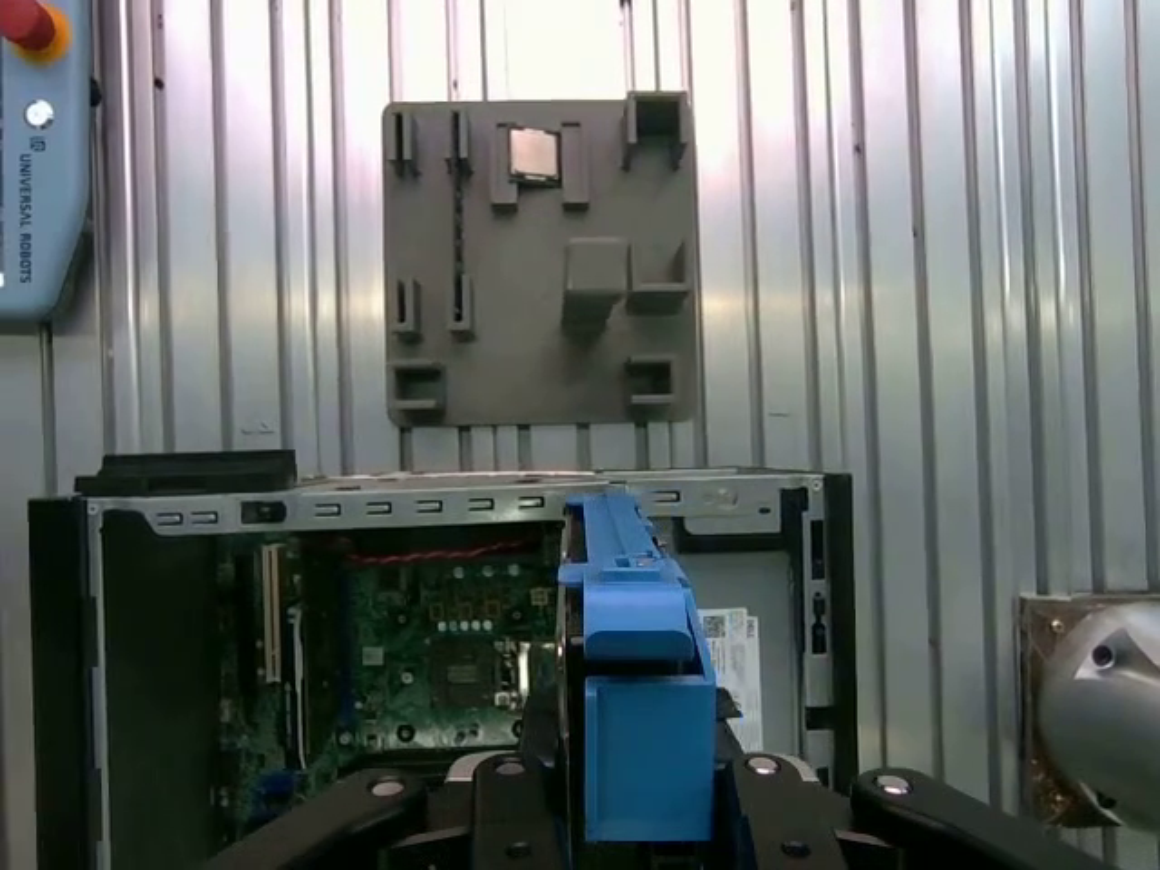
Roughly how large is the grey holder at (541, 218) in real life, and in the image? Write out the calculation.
True span ≈ 21.5 cm
Edge pixels: (538, 104), (544, 422)
Span in pixels = √((544 - 538)² + (422 - 104)²) = 318 px
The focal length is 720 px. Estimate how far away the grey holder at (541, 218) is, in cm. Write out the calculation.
Distance from the camera = focal length × true span / span in pixels = 720 × 21.5 / 318 = 48.7 cm
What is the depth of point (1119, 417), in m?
0.50
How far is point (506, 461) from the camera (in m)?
0.49
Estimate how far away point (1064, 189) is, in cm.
50.3
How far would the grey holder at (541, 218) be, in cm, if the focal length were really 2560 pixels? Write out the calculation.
Distance from the camera = focal length × true span / span in pixels = 2560 × 21.5 / 318 = 173.1 cm
